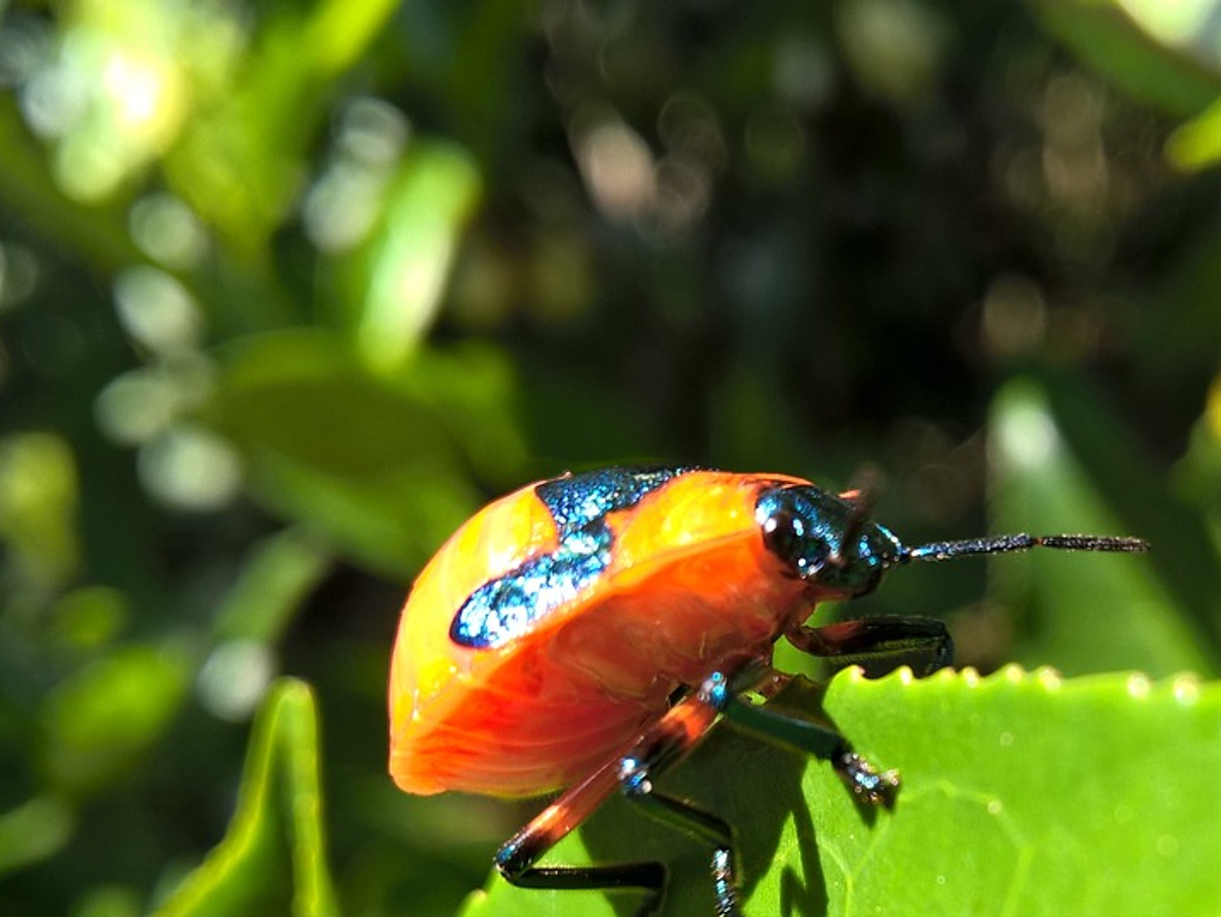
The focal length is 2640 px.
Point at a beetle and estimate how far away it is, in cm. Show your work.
Location: (643, 650)
Edge pixels: (394, 736), (1136, 539)
Span in the image = √((1136 − 394)² + (736 − 539)²) = 768 px
Actual span ≈ 1.8 cm
Distance = focal length × actual span / span in the image = 2640 × 1.8 / 768 = 6.2 cm
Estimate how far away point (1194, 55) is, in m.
0.087
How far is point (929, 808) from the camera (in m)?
0.053
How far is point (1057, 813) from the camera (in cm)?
5.1
